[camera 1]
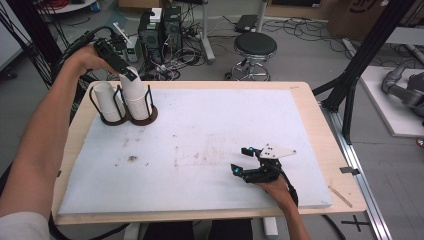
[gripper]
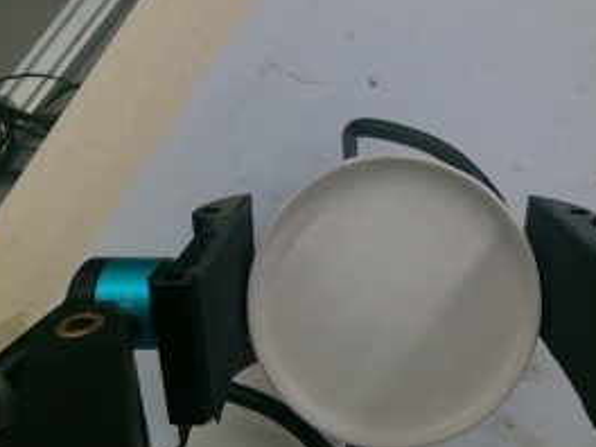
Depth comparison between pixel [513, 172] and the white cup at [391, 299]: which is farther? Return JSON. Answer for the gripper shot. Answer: {"estimate": "pixel [513, 172]"}
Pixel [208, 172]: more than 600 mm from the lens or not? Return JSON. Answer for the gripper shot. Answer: {"estimate": false}
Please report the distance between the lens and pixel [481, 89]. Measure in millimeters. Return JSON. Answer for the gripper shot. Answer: {"estimate_mm": 291}
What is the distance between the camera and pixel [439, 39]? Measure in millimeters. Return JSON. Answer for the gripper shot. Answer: {"estimate_mm": 296}
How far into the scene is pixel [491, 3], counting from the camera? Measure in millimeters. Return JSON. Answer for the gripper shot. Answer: {"estimate_mm": 295}
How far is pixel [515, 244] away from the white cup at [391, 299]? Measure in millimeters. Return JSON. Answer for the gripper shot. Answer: {"estimate_mm": 26}
